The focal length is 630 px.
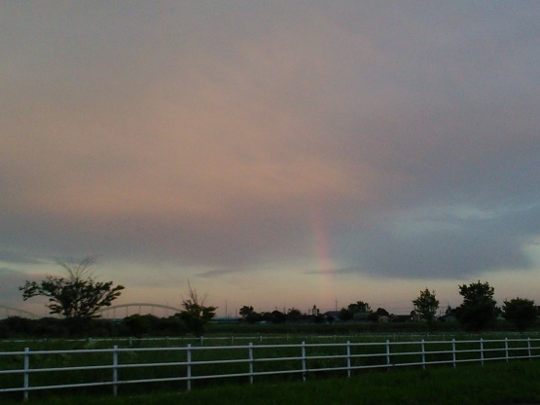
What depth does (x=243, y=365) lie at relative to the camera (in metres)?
21.4

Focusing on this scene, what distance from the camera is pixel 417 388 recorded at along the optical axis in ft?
58.4

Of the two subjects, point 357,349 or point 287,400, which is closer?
point 287,400

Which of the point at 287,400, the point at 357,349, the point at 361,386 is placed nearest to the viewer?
the point at 287,400

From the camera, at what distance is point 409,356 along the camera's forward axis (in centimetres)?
2635

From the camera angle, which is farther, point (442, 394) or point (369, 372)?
point (369, 372)

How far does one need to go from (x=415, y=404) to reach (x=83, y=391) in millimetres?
8204

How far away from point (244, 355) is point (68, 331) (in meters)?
25.3

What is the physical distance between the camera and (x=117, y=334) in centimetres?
5590

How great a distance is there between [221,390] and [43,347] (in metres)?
11.0

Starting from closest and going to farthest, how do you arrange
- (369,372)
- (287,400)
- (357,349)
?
(287,400) < (369,372) < (357,349)

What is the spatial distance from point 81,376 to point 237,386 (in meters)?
4.09

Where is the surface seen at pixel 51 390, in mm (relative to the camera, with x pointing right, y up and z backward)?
(-5185, -4469, -15167)

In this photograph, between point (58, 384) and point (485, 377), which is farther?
point (485, 377)

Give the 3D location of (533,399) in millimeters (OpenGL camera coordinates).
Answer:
(7313, -5468, -17032)

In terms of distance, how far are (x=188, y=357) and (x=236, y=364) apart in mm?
4814

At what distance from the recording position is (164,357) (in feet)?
68.2

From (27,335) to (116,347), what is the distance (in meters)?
43.0

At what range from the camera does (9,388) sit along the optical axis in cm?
1411

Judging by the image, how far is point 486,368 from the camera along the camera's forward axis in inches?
922

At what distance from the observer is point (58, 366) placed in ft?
57.9

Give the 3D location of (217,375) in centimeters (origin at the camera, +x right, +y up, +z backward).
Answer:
(-149, -493, -1798)

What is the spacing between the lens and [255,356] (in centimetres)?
2502
